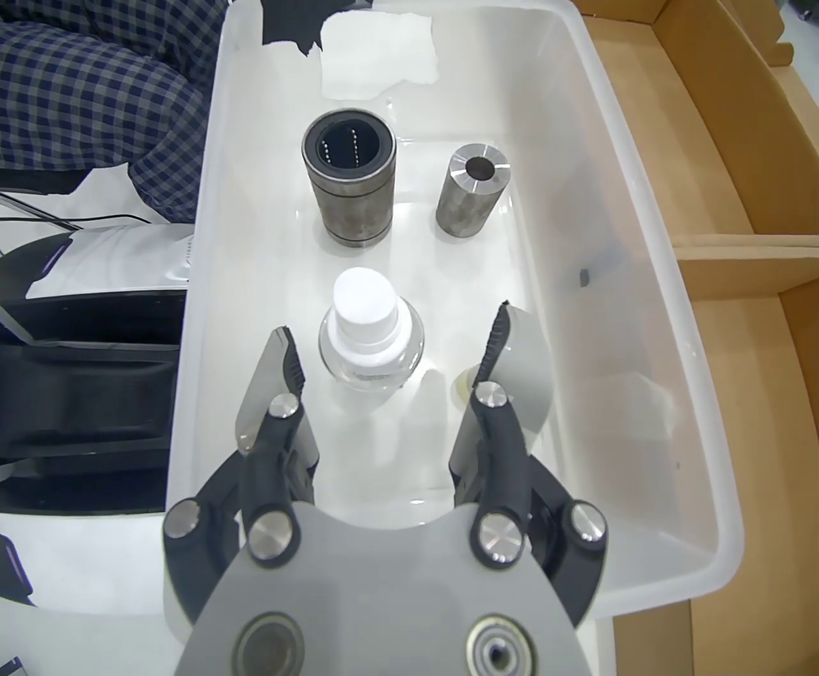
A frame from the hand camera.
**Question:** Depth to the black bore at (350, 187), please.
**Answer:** about 0.160 m

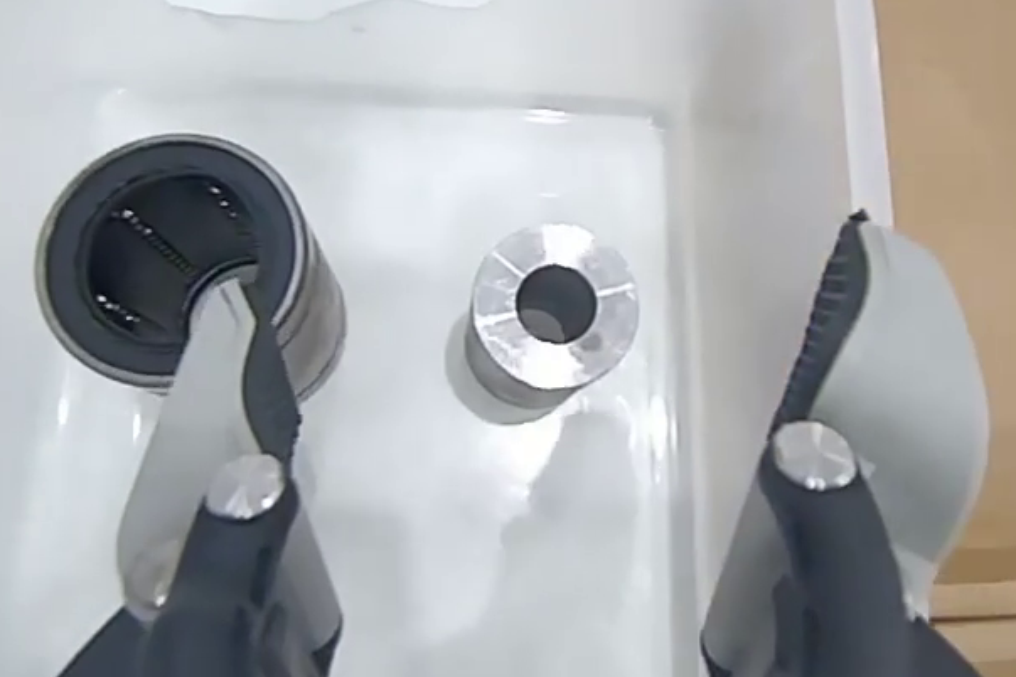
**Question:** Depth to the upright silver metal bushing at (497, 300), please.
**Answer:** about 0.182 m

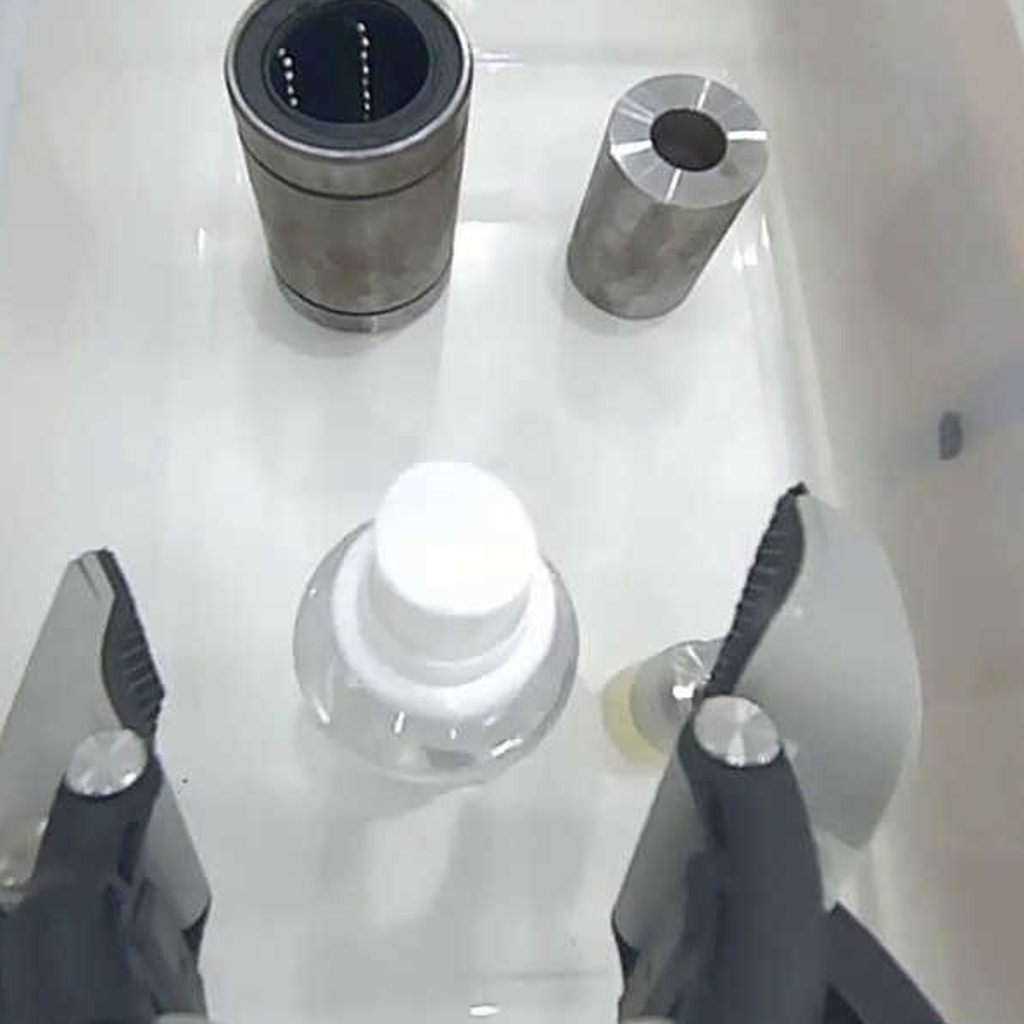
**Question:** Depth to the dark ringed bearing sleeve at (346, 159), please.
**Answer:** about 0.163 m

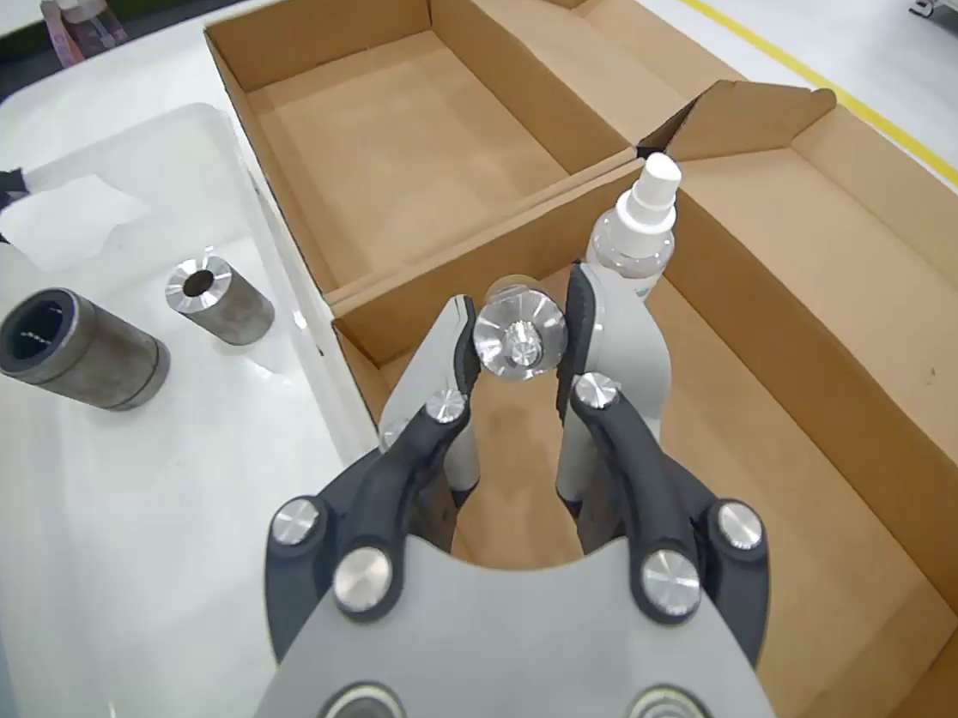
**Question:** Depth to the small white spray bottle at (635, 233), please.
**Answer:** about 0.177 m

